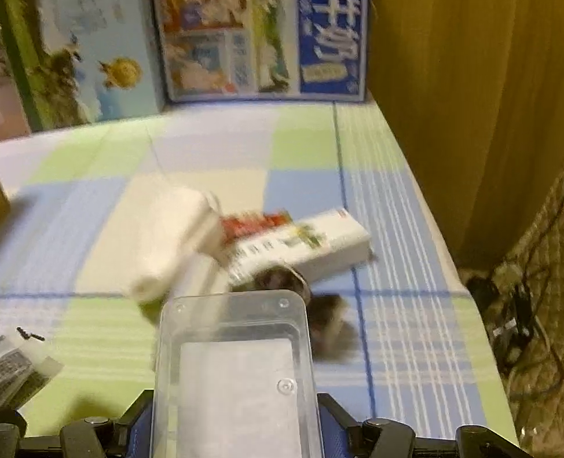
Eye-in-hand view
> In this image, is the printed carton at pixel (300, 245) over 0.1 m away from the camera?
yes
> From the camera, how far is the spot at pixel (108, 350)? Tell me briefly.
The distance from the camera to the spot at pixel (108, 350) is 0.274 m.
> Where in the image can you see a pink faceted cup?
I can't find the pink faceted cup in this picture.
